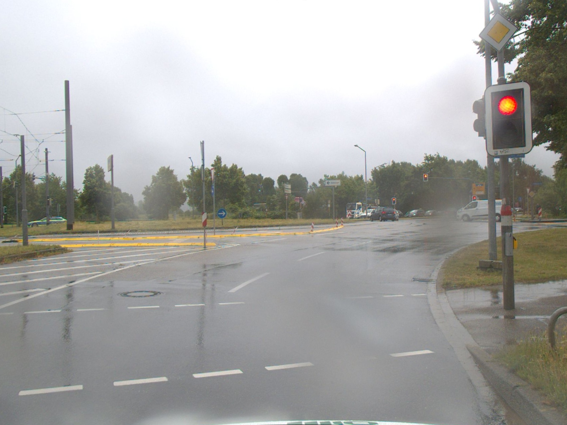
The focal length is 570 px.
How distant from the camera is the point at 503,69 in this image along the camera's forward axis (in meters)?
8.43

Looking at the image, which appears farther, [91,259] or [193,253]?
[193,253]

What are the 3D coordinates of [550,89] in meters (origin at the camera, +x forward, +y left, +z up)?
(15.38, -7.30, 3.20)

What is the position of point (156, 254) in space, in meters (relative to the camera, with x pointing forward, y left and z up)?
(18.23, 3.99, -1.25)

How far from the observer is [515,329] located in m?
7.04

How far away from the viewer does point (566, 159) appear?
79.9ft

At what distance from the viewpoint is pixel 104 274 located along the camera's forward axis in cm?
1286

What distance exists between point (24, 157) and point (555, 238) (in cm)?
2006

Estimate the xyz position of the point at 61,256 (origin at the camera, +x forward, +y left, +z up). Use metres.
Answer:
(17.44, 6.68, -1.26)

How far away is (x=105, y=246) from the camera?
71.0ft

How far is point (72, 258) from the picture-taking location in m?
17.2

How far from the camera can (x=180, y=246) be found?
21.7 metres

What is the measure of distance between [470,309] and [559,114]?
363 inches

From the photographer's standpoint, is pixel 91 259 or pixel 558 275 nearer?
pixel 558 275

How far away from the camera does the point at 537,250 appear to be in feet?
57.7

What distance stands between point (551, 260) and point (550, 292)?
5.85 m

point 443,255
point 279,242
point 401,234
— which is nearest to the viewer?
point 443,255

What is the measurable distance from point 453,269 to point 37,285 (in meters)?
8.59

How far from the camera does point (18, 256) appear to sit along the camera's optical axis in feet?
52.4

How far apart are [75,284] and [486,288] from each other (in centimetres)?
799

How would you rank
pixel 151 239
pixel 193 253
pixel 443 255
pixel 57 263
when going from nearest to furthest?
pixel 57 263
pixel 443 255
pixel 193 253
pixel 151 239

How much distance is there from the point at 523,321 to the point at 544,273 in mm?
4836

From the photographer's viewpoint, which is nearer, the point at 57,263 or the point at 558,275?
the point at 558,275
